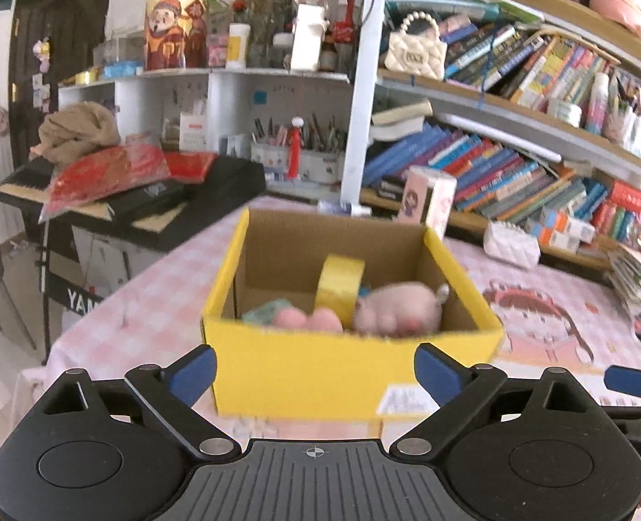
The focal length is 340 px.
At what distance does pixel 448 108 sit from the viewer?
714 mm

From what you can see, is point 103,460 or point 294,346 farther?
point 294,346

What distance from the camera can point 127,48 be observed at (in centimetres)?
81.1

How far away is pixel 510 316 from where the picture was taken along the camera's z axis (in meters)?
0.471

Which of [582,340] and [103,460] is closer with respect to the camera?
[103,460]

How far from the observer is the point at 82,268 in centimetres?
124.0

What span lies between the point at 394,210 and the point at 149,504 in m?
0.771

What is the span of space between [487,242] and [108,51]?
125.0cm

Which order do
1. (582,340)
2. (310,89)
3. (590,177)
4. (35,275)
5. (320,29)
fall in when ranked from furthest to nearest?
(35,275), (310,89), (590,177), (320,29), (582,340)

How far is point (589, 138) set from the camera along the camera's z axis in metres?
0.532

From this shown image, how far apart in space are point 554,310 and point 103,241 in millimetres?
1427

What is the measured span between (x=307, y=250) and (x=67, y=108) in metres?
1.052

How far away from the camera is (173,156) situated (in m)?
0.788

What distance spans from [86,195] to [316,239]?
0.583m

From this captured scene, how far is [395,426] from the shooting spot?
0.944 feet

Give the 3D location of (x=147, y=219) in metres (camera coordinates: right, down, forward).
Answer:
(-0.336, -0.082, 0.591)

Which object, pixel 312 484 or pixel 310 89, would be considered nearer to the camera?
pixel 312 484

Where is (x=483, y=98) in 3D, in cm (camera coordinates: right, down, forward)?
(33.6, -33.6, 58.0)

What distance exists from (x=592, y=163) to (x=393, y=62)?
0.631 m

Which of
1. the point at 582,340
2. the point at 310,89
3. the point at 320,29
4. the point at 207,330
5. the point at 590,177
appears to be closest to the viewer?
the point at 207,330

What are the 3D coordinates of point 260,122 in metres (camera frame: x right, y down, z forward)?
(-0.193, -0.446, 1.010)

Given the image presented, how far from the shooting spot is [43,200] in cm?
64.5

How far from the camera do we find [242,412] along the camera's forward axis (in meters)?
0.273
